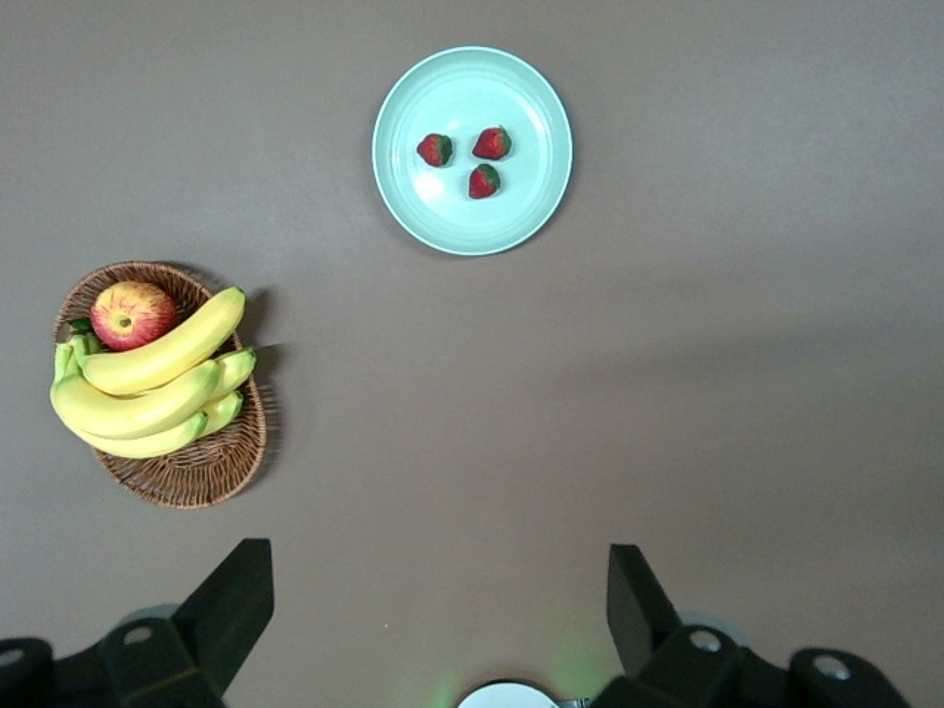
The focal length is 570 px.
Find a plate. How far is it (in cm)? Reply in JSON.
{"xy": [472, 229], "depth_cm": 59.4}
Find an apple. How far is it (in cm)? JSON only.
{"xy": [130, 313], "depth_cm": 55.7}
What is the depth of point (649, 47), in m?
0.566
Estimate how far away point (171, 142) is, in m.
0.591
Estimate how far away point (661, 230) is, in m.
0.601
